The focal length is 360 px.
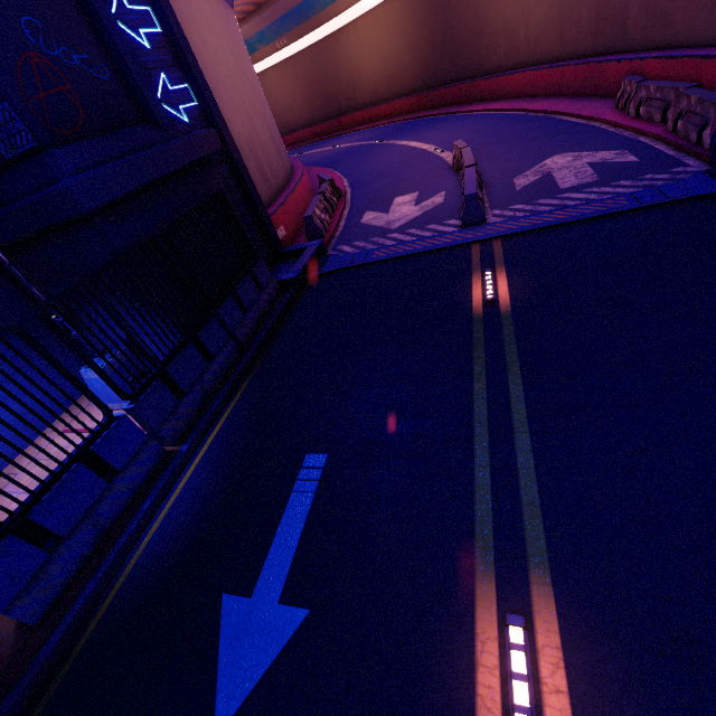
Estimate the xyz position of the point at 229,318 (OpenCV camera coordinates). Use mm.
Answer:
(-2809, -871, 7852)

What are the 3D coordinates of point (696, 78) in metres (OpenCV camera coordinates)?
(9.92, -8.18, 10.49)

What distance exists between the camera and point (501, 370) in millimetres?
5355

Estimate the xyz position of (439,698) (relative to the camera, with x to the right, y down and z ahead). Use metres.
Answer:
(0.65, 2.75, 2.89)

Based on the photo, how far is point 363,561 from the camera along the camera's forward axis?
3.90 metres

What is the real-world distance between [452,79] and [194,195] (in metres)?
26.8

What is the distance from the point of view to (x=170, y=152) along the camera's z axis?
24.4ft

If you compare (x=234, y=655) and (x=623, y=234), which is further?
(x=623, y=234)

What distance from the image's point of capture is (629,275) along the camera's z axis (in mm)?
6082

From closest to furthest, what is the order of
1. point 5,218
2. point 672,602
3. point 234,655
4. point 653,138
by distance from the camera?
point 672,602 < point 234,655 < point 5,218 < point 653,138

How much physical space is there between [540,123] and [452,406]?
1632cm

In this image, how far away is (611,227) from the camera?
740 centimetres

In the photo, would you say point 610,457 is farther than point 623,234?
No

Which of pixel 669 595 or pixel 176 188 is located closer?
pixel 669 595

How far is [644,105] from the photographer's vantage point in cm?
1121

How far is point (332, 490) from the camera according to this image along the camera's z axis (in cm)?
470

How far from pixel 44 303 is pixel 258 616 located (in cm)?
469

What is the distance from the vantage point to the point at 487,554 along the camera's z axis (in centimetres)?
357

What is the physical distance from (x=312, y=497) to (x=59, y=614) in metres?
3.31

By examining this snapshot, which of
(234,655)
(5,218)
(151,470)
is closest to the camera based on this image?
(234,655)

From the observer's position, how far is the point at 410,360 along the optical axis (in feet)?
20.3

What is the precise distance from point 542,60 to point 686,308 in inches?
822

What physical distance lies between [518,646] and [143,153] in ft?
30.2
